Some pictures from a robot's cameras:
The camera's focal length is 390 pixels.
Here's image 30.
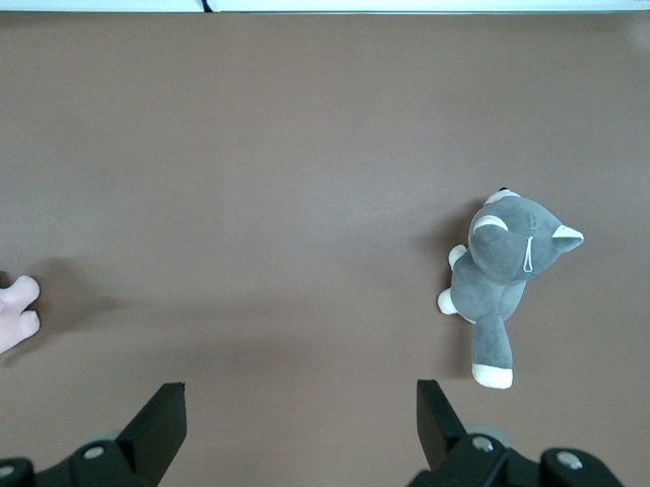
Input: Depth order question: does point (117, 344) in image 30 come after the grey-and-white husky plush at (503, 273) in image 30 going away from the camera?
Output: yes
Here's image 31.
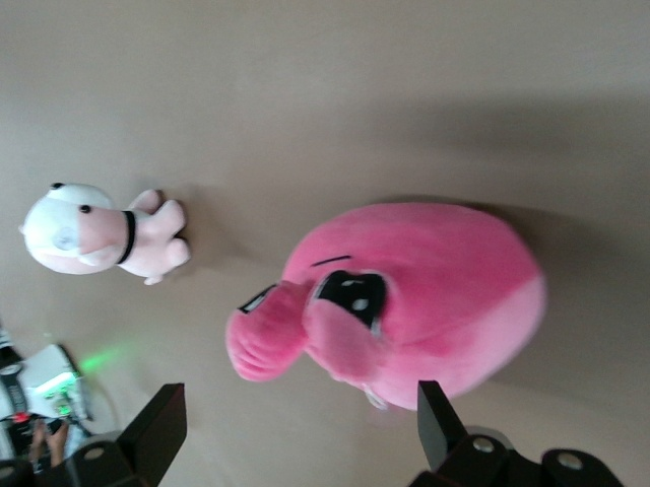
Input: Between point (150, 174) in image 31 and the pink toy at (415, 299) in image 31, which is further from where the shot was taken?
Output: point (150, 174) in image 31
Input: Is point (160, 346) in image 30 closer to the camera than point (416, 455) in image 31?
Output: no
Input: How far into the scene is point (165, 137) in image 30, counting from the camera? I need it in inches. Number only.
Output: 24.3
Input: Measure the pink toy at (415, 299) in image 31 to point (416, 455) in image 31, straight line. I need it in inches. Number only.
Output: 11.9
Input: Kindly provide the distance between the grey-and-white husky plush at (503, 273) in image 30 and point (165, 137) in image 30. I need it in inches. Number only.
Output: 21.2
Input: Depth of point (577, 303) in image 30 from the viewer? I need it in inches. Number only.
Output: 25.4
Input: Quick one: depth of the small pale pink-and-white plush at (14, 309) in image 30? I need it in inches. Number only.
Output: 22.2
